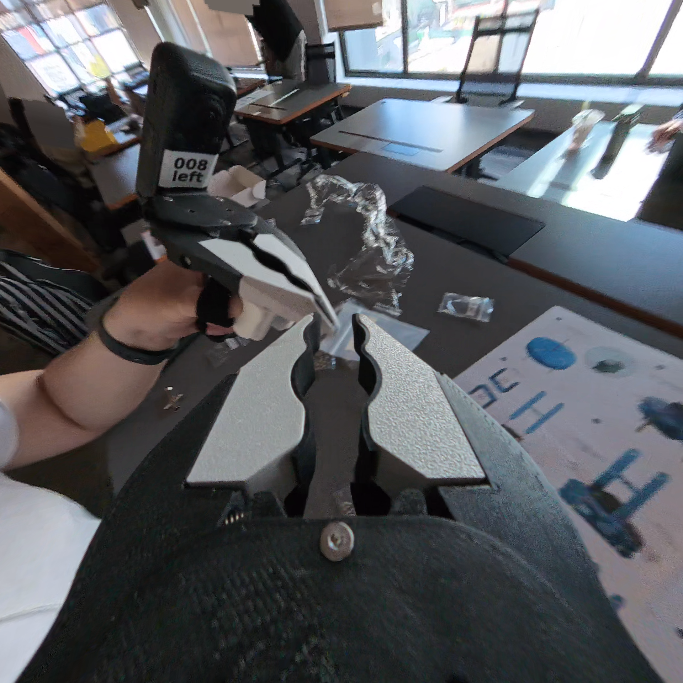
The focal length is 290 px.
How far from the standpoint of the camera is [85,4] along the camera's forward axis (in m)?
4.340

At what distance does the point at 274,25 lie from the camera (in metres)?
2.571

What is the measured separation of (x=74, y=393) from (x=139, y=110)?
19.607 ft

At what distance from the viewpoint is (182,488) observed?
2.45 inches

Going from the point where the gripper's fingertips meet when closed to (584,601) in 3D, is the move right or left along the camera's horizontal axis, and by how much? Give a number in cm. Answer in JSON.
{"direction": "right", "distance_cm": 4.1}

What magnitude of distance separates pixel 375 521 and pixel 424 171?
721 mm

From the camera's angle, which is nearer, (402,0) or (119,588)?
(119,588)

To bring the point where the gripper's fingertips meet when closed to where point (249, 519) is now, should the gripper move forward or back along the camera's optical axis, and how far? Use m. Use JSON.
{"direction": "back", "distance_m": 0.096}

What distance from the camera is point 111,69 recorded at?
4.745 m

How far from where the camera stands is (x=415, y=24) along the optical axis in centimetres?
321.7

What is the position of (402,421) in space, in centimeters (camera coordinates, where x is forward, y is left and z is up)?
(7.8, -1.7, -2.2)

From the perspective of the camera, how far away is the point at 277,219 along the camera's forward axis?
0.634 metres

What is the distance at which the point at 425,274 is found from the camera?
0.437 meters

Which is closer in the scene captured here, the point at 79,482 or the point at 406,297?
the point at 406,297

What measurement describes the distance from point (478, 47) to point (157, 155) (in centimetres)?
282.5

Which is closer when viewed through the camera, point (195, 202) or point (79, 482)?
point (195, 202)

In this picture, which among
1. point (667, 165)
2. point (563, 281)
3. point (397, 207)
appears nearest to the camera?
point (563, 281)

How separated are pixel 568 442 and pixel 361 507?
0.198 meters

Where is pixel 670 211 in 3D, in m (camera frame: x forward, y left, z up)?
(0.991, -1.139, 0.450)

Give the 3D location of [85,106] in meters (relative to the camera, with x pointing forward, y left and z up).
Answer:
(4.075, 3.645, 3.347)

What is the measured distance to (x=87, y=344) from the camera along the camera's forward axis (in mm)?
295

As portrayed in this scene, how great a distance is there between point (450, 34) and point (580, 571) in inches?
180.04

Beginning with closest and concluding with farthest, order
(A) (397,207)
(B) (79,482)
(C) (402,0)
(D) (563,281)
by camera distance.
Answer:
(D) (563,281) < (A) (397,207) < (B) (79,482) < (C) (402,0)

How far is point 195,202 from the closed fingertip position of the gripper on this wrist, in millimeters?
149

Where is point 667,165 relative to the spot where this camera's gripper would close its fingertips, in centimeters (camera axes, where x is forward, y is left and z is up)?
(84.5, -113.7, 59.8)

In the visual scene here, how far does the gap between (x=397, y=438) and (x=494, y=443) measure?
0.079 feet

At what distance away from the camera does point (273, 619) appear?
4.2 cm
